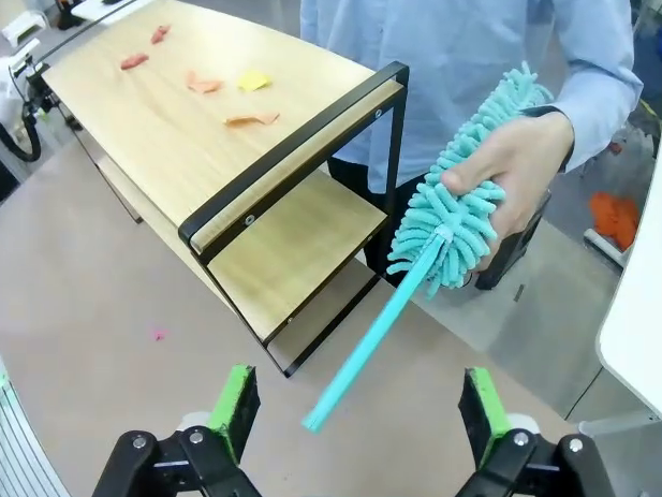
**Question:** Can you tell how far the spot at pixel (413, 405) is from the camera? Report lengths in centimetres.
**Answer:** About 53.5 centimetres

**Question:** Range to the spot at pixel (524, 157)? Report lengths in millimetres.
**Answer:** About 270 millimetres

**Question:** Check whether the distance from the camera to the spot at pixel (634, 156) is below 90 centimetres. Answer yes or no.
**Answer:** No

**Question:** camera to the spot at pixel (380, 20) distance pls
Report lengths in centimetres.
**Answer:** About 45.7 centimetres

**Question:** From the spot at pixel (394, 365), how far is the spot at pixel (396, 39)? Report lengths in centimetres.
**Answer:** About 46.5 centimetres

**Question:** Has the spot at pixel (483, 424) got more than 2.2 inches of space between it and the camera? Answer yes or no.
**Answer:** Yes

